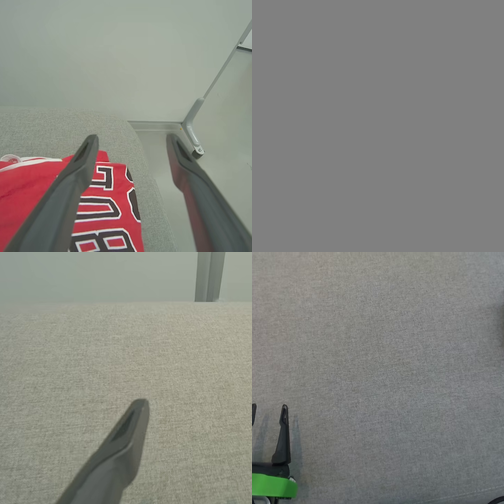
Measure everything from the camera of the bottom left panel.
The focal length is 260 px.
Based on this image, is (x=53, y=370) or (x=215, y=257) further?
(x=215, y=257)

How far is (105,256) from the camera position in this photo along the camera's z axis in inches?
24.15

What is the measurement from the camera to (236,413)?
0.557ft

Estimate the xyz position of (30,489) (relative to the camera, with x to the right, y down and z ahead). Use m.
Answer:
(-0.049, 0.059, 0.147)

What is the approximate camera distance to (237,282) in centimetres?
65.3

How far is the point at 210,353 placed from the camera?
0.753ft

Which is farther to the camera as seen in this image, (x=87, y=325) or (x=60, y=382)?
(x=87, y=325)

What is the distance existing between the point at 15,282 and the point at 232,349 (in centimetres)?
56.2

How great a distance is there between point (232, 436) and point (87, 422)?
0.094 metres

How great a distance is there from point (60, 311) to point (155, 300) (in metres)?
0.410

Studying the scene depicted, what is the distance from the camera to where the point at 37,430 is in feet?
0.584

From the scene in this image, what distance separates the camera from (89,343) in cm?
25.6

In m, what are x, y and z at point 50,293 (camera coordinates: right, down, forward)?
(-0.167, -0.192, 0.667)

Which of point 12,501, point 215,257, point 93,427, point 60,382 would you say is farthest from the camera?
point 215,257

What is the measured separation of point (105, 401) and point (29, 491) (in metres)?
0.072

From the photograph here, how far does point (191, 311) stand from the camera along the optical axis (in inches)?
11.96

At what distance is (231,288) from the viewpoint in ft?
2.175

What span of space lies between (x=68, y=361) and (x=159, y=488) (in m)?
0.137

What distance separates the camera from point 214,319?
283 millimetres

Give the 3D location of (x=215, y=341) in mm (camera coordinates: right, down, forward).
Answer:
(86, -36, 244)

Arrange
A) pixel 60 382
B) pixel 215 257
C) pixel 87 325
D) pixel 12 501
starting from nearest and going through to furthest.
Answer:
pixel 12 501 → pixel 60 382 → pixel 87 325 → pixel 215 257

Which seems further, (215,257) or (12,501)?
(215,257)

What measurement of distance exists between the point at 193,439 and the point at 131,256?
55.1cm
